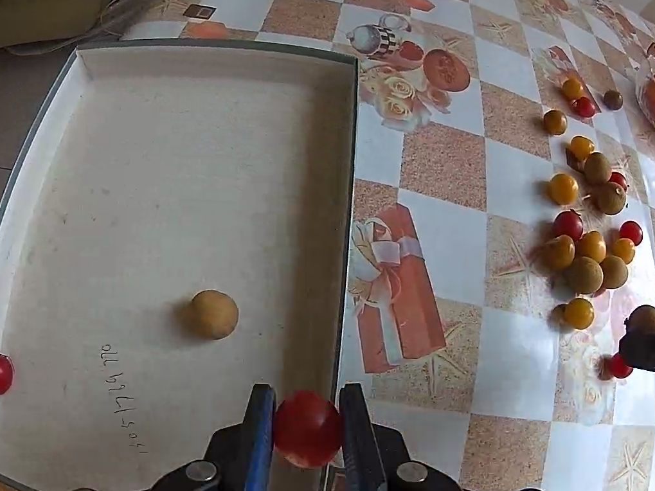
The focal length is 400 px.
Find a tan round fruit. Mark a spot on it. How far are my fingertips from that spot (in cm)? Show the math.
Where the fingertips would meet: pixel (306, 397), depth ~ 13.1 cm
Tan round fruit: pixel (216, 315), depth ~ 19.1 cm
Forward = object depth - fingertip depth = 19.1 - 13.1 = 6.0 cm
Right of the fingertips ~ -4.5 cm
Down from the fingertips ~ -2.4 cm
Total distance = sqrt(forward**2 + right**2 + down**2) = sqrt(6.0**2 + (-4.5)**2 + (-2.4)**2) = 7.9 cm
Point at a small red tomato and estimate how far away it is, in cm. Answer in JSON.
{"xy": [630, 231], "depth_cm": 23.7}
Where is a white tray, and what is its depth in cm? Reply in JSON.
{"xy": [173, 169], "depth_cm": 23.2}
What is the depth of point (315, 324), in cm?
21.7
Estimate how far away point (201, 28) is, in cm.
27.1
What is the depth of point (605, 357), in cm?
22.6
